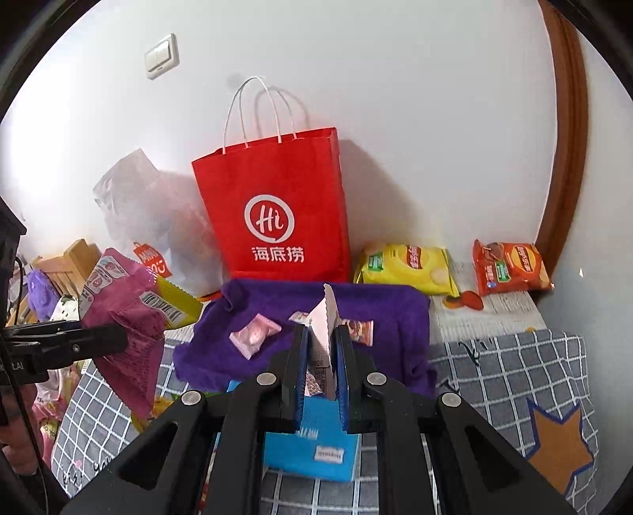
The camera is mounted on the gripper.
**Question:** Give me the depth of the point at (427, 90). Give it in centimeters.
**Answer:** That's 29.0 cm.

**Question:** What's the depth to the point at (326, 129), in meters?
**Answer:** Somewhere near 0.352 m.

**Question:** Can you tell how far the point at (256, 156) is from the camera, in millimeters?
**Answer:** Depth: 306 mm.

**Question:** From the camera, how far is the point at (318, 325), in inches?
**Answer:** It's 4.6 in away.

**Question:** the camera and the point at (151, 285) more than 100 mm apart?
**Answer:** Yes.

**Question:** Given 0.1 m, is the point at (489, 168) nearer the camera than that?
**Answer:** No.

